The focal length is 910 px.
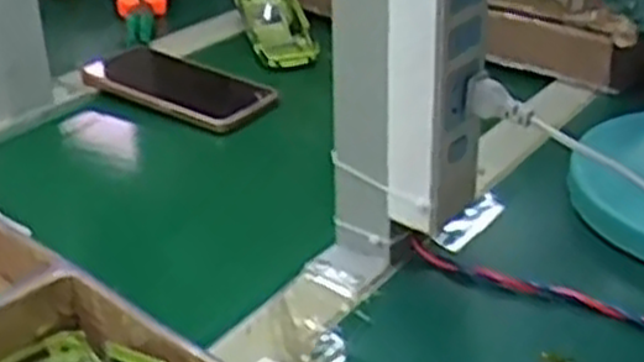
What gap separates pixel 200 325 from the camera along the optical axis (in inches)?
33.90

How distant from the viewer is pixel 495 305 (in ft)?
1.715

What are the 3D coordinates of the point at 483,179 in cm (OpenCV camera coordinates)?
(9.6, -0.1, 53.6)

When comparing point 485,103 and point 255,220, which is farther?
point 255,220

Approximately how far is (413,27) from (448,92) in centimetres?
4.1

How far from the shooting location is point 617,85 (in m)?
0.754

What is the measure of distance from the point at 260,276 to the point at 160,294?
0.302 ft

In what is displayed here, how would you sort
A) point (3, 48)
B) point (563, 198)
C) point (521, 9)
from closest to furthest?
point (563, 198) < point (3, 48) < point (521, 9)

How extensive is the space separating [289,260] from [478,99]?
419 millimetres

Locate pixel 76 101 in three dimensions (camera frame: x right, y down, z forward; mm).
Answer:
(-196, -64, 749)

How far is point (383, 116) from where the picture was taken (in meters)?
0.487

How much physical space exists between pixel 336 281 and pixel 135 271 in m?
0.359

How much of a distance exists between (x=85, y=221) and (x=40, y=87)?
0.472 feet

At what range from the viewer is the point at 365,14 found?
467mm

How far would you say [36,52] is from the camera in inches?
28.18

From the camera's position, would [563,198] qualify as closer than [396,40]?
No

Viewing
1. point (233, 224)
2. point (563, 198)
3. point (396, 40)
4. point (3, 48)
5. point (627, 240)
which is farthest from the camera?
point (233, 224)

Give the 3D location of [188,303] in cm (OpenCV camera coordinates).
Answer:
(-12.2, 11.3, 85.8)

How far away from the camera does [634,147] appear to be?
2.050 ft

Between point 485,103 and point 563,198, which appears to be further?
point 563,198

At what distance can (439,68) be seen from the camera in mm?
449

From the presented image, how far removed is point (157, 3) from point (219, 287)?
29.7 centimetres

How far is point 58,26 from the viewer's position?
38.57 inches
